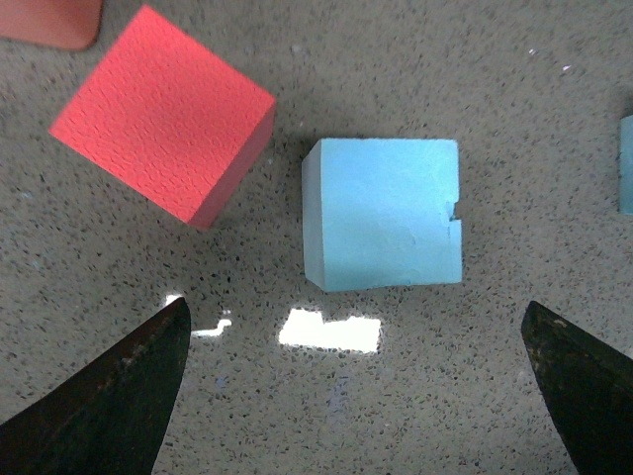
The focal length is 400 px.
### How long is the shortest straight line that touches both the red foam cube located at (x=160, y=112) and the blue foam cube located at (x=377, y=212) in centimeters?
Around 2 cm

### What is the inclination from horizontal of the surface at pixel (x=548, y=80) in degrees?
Around 0 degrees

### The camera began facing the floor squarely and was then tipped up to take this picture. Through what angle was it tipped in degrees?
Around 10 degrees

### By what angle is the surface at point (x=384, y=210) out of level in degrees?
Around 1 degree

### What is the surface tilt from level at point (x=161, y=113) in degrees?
Around 2 degrees

